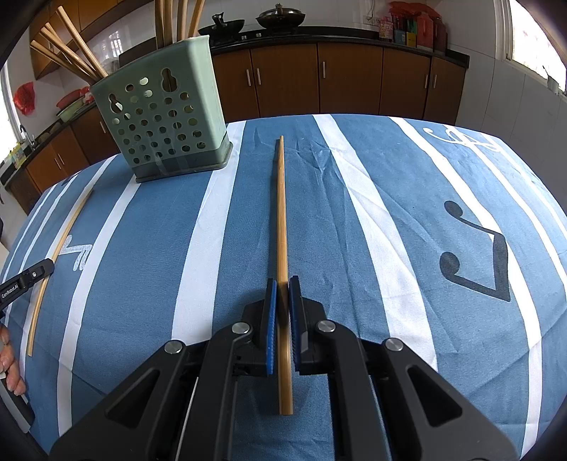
deeper object, the holder at (163, 121) vs the surface at (241, 116) - the surface at (241, 116)
nearer the camera, the surface at (463, 218) or the surface at (244, 415) - the surface at (244, 415)
the holder at (163, 121) to the surface at (241, 116) dist - 122.2 centimeters
which farther the surface at (245, 111) vs the surface at (394, 323) - the surface at (245, 111)
